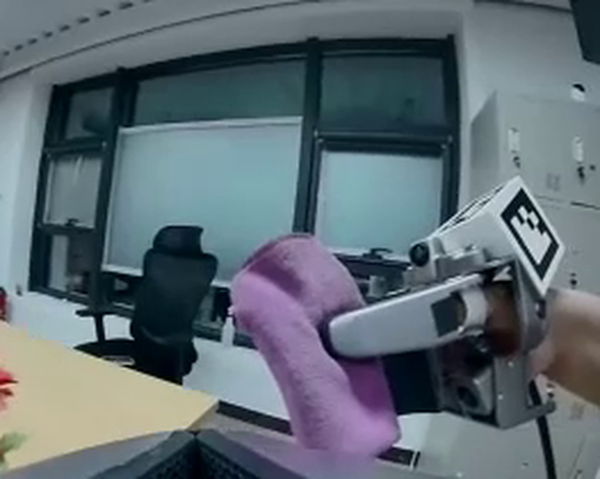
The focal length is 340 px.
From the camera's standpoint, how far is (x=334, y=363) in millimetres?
175

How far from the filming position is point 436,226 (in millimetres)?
2353

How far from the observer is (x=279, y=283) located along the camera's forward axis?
18.5cm

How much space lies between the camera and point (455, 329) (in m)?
0.190

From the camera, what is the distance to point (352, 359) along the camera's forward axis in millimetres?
181

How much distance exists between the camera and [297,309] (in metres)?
0.179

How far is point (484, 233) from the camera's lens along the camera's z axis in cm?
22.1

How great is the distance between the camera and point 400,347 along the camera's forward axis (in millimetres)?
182
